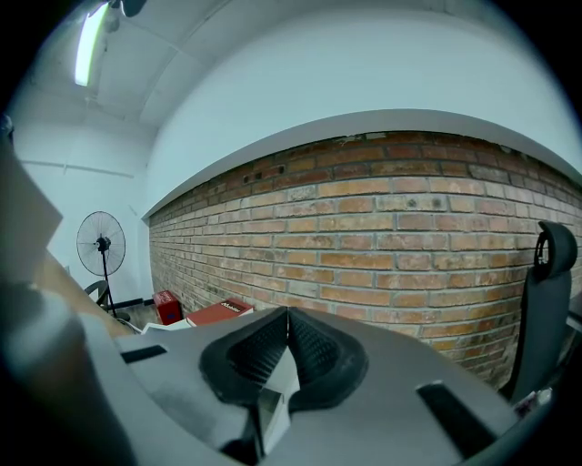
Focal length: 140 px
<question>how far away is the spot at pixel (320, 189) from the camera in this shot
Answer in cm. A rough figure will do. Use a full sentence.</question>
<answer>Seen from the camera, the spot at pixel (320, 189) lies at a depth of 45 centimetres.</answer>
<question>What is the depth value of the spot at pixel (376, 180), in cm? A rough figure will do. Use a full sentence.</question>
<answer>The z-distance from the camera to the spot at pixel (376, 180) is 37 centimetres.</answer>
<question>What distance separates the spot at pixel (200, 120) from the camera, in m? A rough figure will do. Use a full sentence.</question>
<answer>The range from the camera to the spot at pixel (200, 120) is 0.58 metres.</answer>
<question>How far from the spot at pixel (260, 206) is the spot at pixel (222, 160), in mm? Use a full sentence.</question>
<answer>Measured point to point, the spot at pixel (222, 160) and the spot at pixel (260, 206) are 253 millimetres apart.</answer>
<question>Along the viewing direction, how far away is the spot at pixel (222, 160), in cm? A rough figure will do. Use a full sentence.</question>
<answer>The z-distance from the camera to the spot at pixel (222, 160) is 49 centimetres.</answer>
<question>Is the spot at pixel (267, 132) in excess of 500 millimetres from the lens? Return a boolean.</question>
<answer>False</answer>
